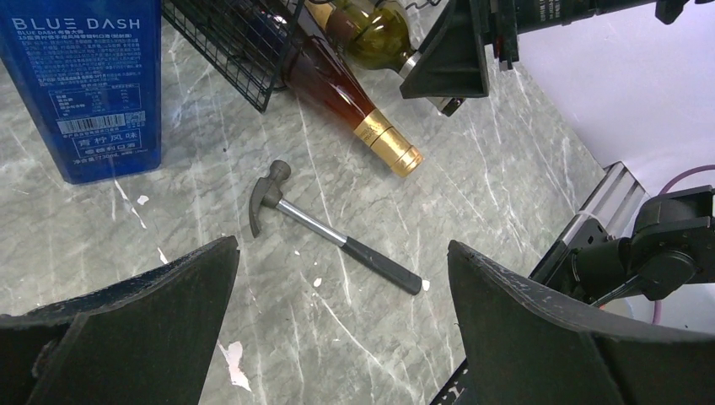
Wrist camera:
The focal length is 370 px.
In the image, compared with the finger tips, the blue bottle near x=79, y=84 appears higher.
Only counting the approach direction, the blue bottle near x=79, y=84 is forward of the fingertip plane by 2.7 in.
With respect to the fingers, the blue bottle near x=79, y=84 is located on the left.
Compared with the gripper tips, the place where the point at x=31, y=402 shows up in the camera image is lower.
